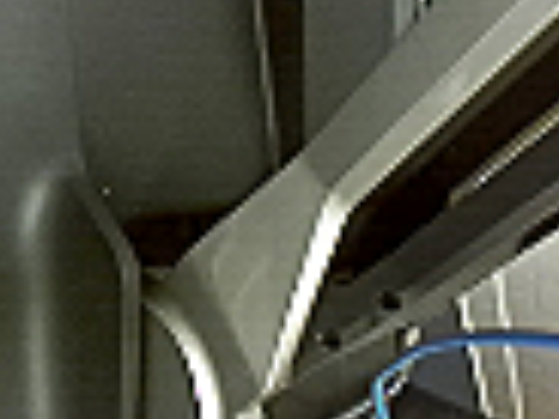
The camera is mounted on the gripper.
1. In this picture, how far from the camera is the spot at [385, 9]? Measure in inches. Just the number.
19.5
2. What's the camera depth reading for the spot at [3, 391]? Measure in inches. Just the number.
9.6
3. Quick one: depth of the spot at [179, 391]? Measure in inches. Just the number.
9.9
4. What's the depth of the spot at [209, 173] in this frame? Measure in inches. Just the number.
15.1
5. camera to the spot at [246, 81] distance pls
Measure in inches. Just the number.
16.1
6. Can you tell how far the spot at [264, 330] is from the camera? Measure in inches. Just the number.
9.1
7. Give the 3D distance separating the spot at [385, 9] and the spot at [179, 391]. Measure in inches. Just the number.
14.9
